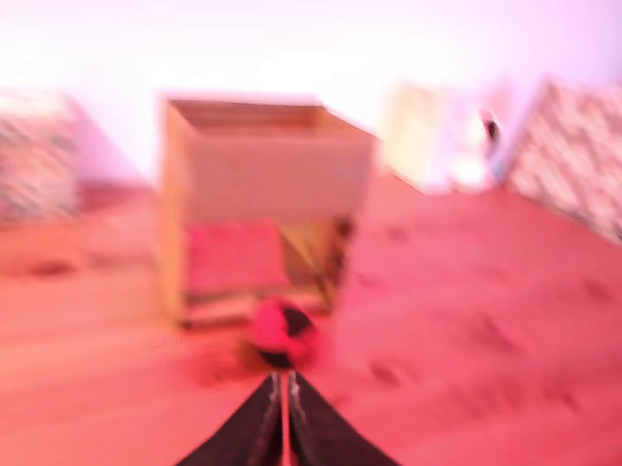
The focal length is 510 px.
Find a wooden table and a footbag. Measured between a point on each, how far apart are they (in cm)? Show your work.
Wooden table: pixel (486, 373), depth ≈ 44.2 cm
Footbag: pixel (283, 329), depth ≈ 40.6 cm
Gap in the image plane ≈ 18.1 cm
Depth gap = 44.2 − 40.6 = 3.6 cm
Distance = √(gap in the image plane² + depth gap²) = √(18.1² + 3.6²) = 18.5 cm
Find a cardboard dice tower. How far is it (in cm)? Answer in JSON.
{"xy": [266, 170], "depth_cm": 38.9}
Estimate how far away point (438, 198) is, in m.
0.794
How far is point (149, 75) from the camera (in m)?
0.677
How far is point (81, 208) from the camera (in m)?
0.635
